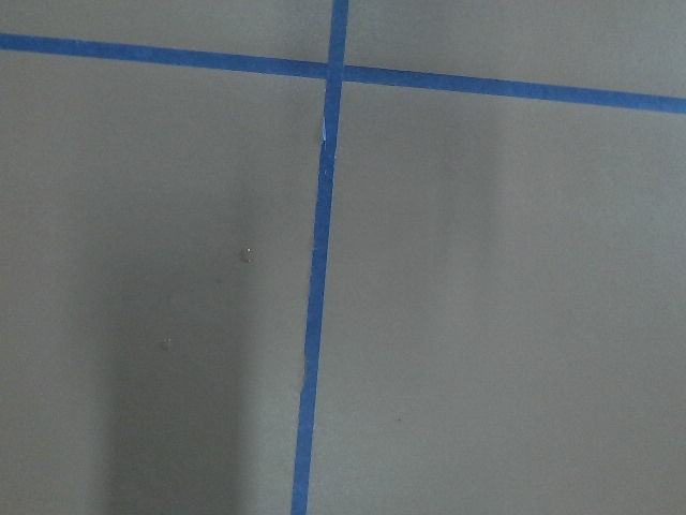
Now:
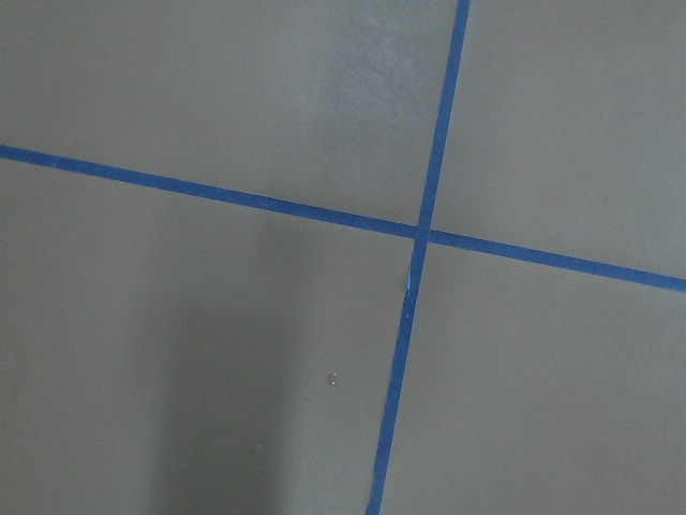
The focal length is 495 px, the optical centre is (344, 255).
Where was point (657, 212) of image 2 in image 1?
[617, 17]
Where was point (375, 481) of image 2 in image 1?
[308, 363]
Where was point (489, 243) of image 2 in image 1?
[416, 74]
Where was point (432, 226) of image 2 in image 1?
[346, 62]
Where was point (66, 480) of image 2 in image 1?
out of view
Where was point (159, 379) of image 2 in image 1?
[41, 277]
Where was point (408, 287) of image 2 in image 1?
[324, 138]
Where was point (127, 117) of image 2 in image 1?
out of view
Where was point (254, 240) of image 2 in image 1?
[130, 101]
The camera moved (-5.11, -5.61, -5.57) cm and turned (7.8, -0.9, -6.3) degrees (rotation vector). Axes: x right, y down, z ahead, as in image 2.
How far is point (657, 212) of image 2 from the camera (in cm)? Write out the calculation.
Same point in image 1: (617, 17)
Lens distortion: small
Corrected for the turn = (617, 17) rotated by (-7.8, 0.9, 6.3) degrees = (633, 123)
Disparity in y = 123 - 212 = -89 px
Pixels from centre = 123 - 255 = -132 px
Depth = (focal length × move down - pixels from centre × move ahead) / disparity = (495 × (-5.61) - (-132) × (-5.57)) / (-89) = (-2776.95 - 735.24) / (-89) = -3512.19 / (-89) = 39.5 cm
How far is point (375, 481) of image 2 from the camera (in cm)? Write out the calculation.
Same point in image 1: (308, 363)
Lens distortion: small
Corrected for the turn = (308, 363) rotated by (-7.8, 0.9, 6.3) degrees = (299, 431)
Disparity in x = 299 - 375 = -76 px
Pixels from centre = 299 - 344 = -45 px
Depth = (focal length × move right - pixels from centre × move ahead) / disparity = (495 × (-5.11) - (-45) × (-5.57)) / (-76) = (-2529.45 - 250.65) / (-76) = -2780.1 / (-76) = 36.6 cm
